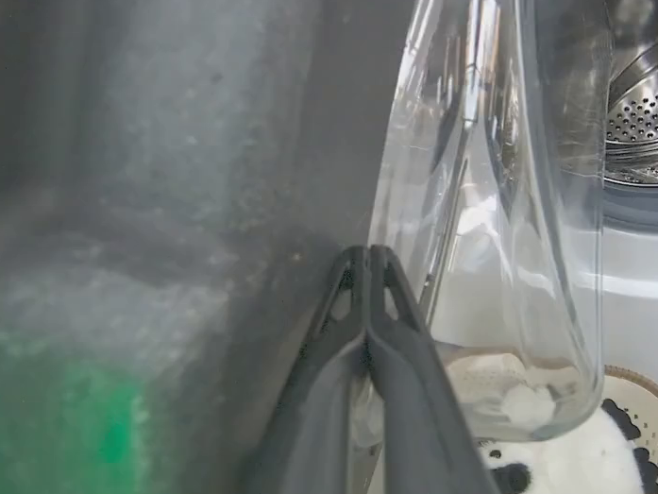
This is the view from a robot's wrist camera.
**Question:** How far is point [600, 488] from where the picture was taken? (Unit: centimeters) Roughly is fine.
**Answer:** 46

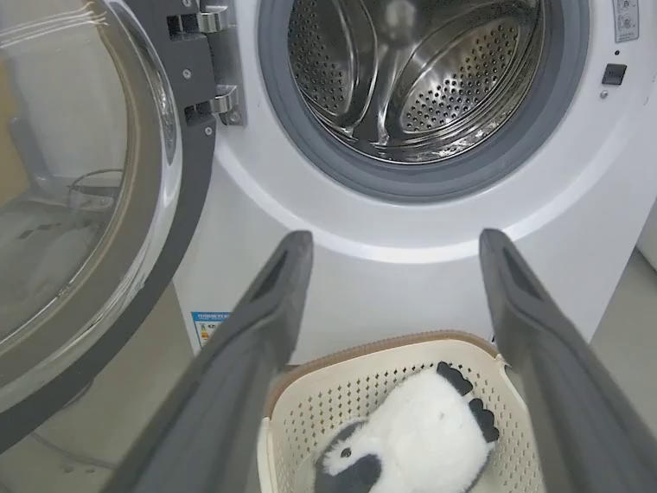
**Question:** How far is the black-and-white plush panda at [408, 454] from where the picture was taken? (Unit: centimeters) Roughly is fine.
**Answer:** 46

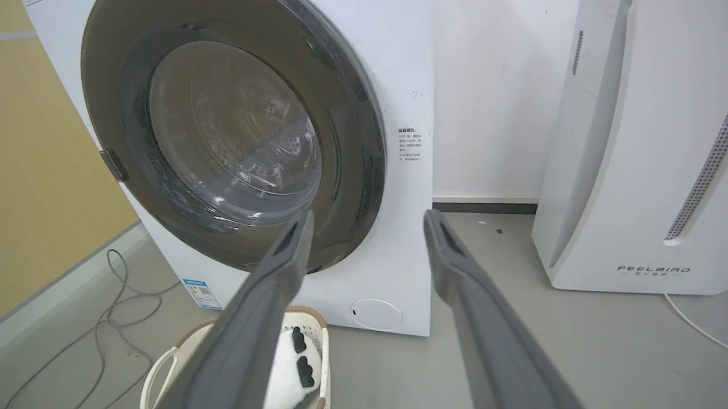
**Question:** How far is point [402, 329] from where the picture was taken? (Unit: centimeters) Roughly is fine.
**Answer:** 60

